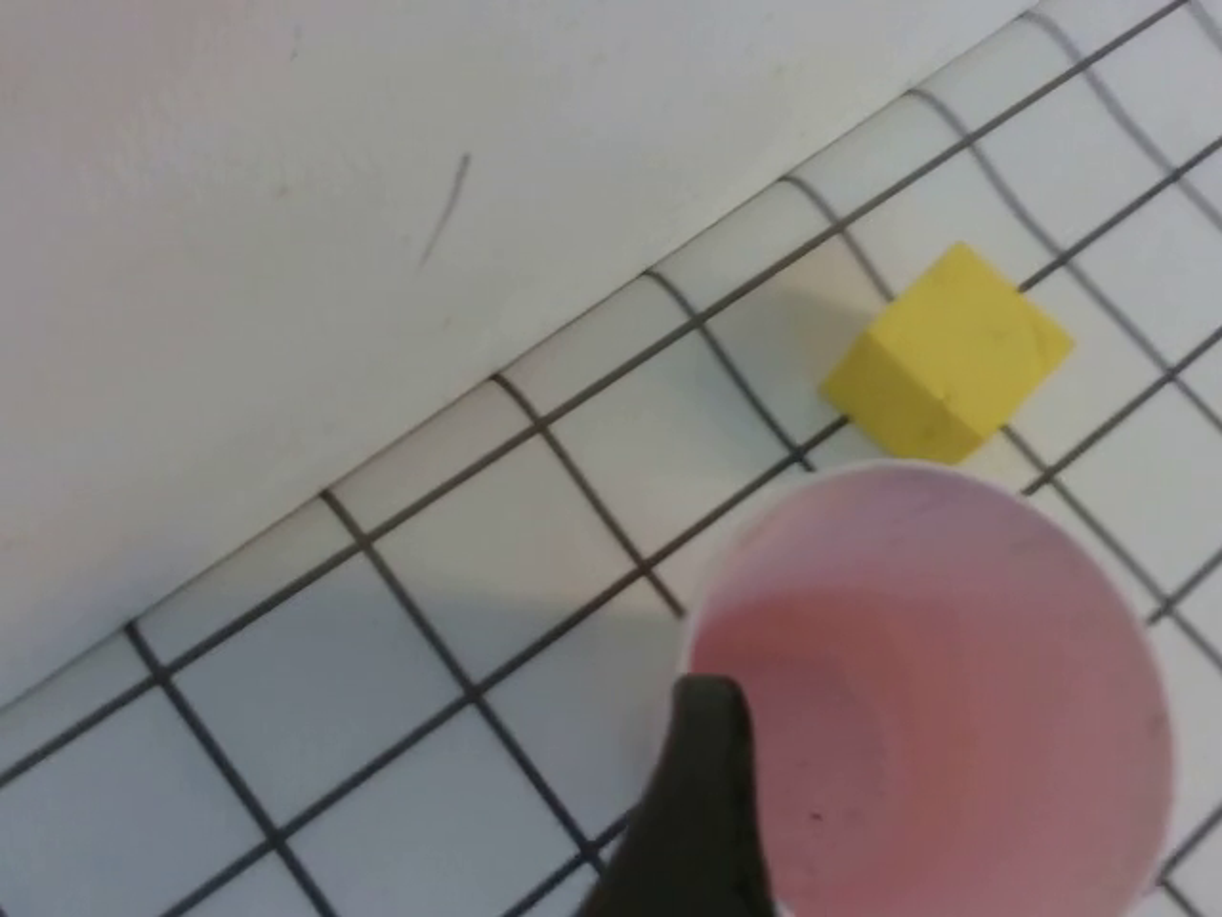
Q1. How wide should I open the fingers to get around the yellow cube (millimetres)? Number only.
A1. 46

